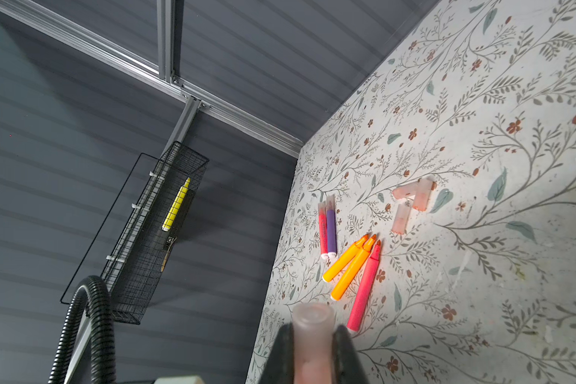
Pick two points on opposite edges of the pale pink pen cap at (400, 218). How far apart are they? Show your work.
True size: about 4.0 cm
Edge pixels: (397, 233), (405, 202)
Apparent size = sqrt((405 - 397)^2 + (233 - 202)^2) = 32 px
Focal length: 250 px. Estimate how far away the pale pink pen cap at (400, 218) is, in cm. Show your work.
Distance = focal length * true size / apparent size = 250 * 4.0 / 32 = 31.2 cm
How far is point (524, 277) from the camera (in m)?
0.199
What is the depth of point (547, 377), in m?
0.170
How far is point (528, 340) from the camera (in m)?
0.185
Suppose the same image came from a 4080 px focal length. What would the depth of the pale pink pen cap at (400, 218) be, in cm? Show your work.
Distance = focal length * true size / apparent size = 4080 * 4.0 / 32 = 510.0 cm
